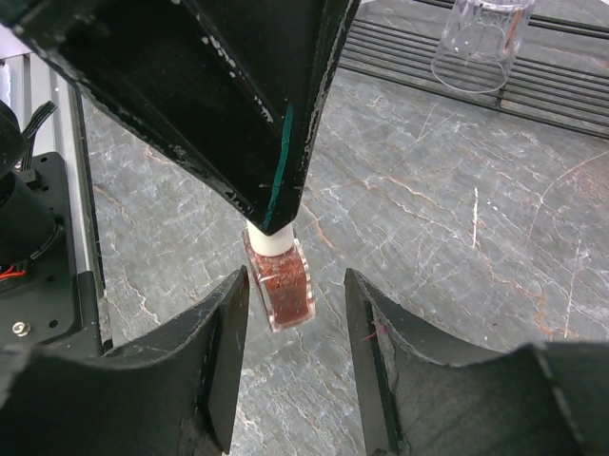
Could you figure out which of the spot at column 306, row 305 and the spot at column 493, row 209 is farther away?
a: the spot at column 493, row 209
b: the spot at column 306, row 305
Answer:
a
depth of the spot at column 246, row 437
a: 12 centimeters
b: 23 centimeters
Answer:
b
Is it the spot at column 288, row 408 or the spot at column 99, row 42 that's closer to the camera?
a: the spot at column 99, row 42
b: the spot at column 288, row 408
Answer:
a
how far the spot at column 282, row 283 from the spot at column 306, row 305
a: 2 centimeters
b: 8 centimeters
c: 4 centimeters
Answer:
a
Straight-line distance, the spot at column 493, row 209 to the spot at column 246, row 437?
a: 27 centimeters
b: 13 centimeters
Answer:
a
